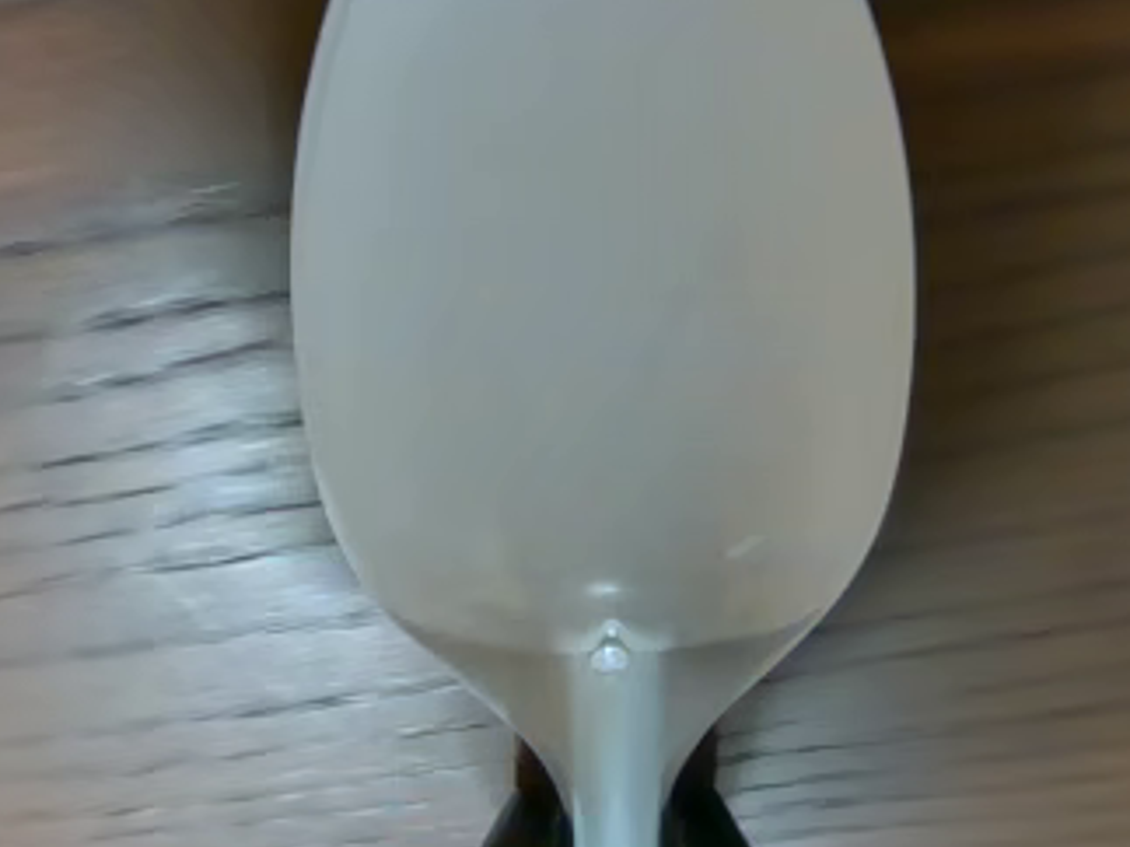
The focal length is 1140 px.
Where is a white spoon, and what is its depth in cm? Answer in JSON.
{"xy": [606, 222], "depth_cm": 6.3}
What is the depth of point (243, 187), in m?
0.07
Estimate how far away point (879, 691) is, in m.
0.09
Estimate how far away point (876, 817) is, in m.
0.10
